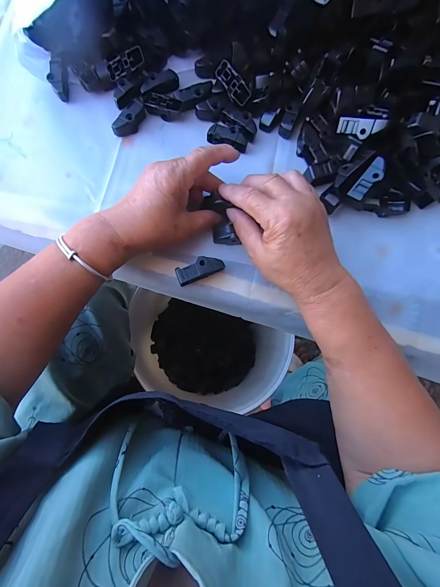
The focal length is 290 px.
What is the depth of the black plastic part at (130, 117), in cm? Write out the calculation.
Edge pixels: (141, 101), (116, 136)
Real size: about 4.9 cm
Size in the image = sqrt((141 - 116)^2 + (136 - 101)^2) = 43 px
Distance from the camera = focal length * real size / size in the image = 290 * 4.9 / 43 = 33.0 cm
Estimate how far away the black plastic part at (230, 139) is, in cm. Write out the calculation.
Edge pixels: (208, 130), (248, 142)
Real size: about 4.8 cm
Size in the image = sqrt((248 - 208)^2 + (142 - 130)^2) = 42 px
Distance from the camera = focal length * real size / size in the image = 290 * 4.8 / 42 = 33.1 cm
